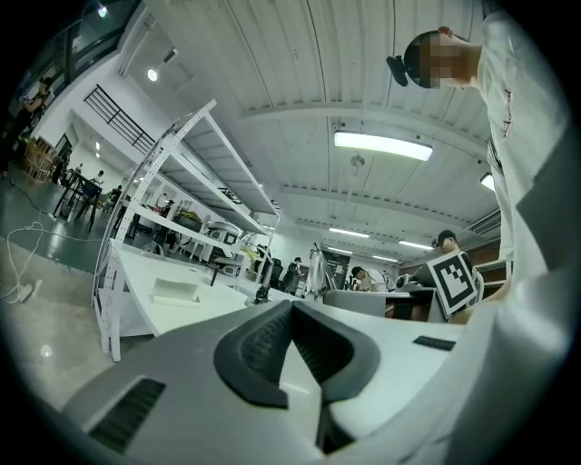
Of pixel [273, 249] and the case at [175, 291], the one sitting further away is pixel [273, 249].
Comparing how far pixel [382, 161] and pixel [296, 226] are from the camera, the farther is pixel [296, 226].
The estimated depth of pixel [368, 170] from the camera is 2.02m.
Measured from the camera, the closer of pixel [220, 287] and pixel [251, 133] is pixel [220, 287].
Along the camera's viewing axis, pixel [342, 259] is 4.96m out.
The case at [175, 291] and pixel [220, 287] sit about 0.37m from each other.
